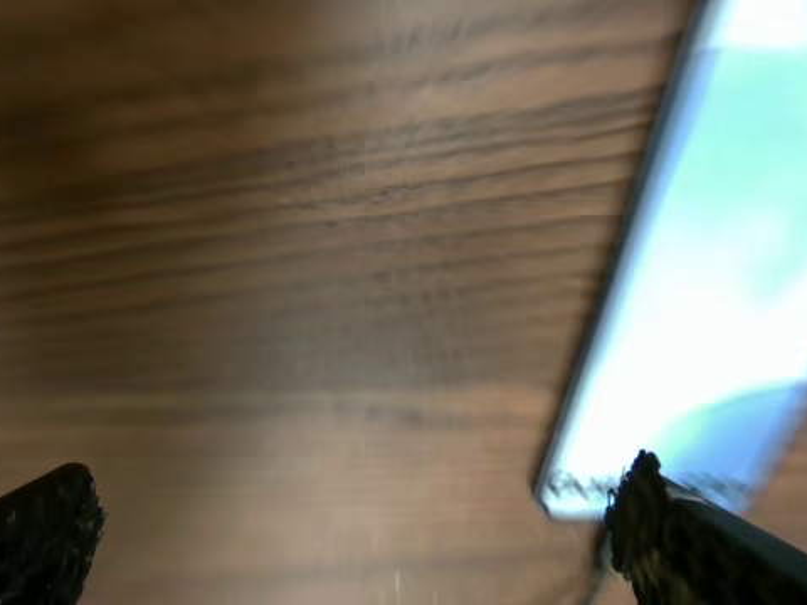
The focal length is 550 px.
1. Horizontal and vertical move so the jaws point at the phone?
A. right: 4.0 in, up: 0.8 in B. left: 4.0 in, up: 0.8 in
A.
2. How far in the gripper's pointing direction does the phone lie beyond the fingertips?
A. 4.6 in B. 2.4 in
B.
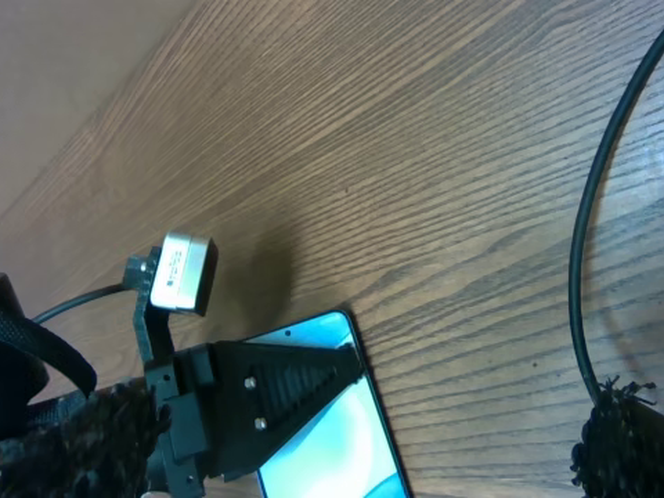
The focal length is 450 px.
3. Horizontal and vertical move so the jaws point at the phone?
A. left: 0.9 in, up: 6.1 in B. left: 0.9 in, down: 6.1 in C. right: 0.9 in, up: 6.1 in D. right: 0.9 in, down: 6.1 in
B.
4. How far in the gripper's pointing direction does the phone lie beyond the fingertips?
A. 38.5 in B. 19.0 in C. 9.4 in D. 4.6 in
D.
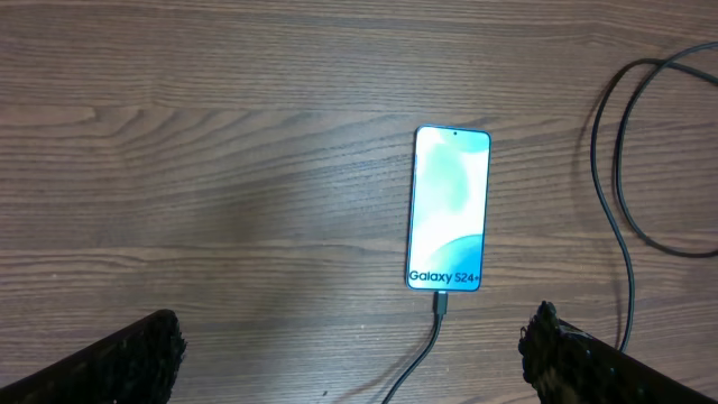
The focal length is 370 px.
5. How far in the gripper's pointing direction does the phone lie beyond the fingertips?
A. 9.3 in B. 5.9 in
A.
